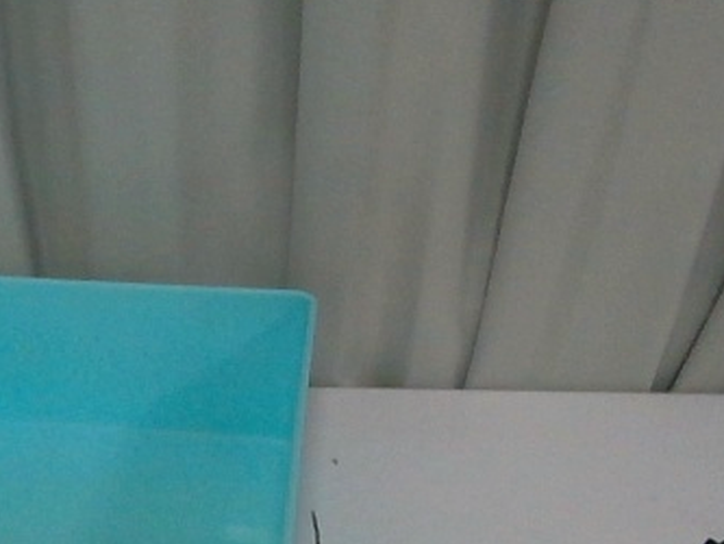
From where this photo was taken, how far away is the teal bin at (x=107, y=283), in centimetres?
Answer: 49.5 centimetres
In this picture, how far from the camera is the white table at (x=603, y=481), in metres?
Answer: 0.536 metres
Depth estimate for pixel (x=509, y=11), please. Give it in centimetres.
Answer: 49.5 centimetres
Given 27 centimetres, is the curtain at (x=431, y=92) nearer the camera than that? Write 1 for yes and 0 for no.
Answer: 0
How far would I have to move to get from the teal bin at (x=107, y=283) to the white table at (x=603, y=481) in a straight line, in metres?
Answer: 0.320 metres
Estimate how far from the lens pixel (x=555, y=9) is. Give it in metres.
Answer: 0.481 metres
